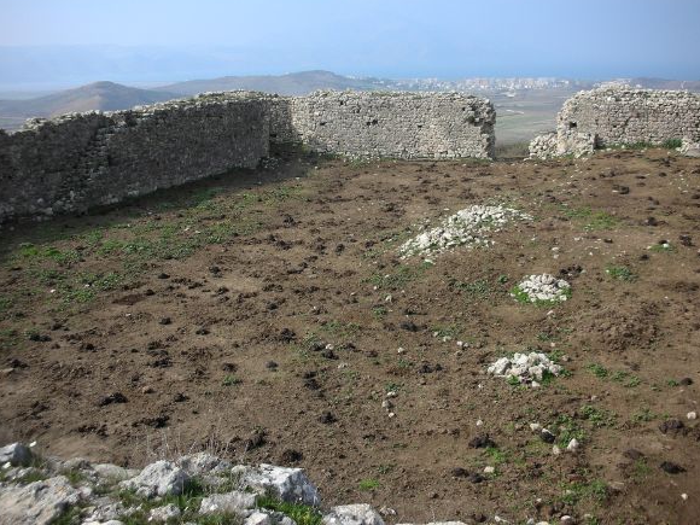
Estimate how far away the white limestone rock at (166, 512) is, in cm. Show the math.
Opposite edges: (147, 518), (180, 510)
Real span ~ 24.1 cm
Apparent span = sqrt((180 - 147)**2 + (518 - 510)**2) = 34 px
Focal length ~ 590 px
Distance from the camera = focal length * real span / apparent span = 590 * 24.1 / 34 = 418.2 cm
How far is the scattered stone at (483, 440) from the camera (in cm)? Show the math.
Opposite edges: (468, 444), (494, 442)
Real span ~ 32.2 cm
Apparent span = sqrt((494 - 468)**2 + (444 - 442)**2) = 26 px
Distance from the camera = focal length * real span / apparent span = 590 * 32.2 / 26 = 730.7 cm
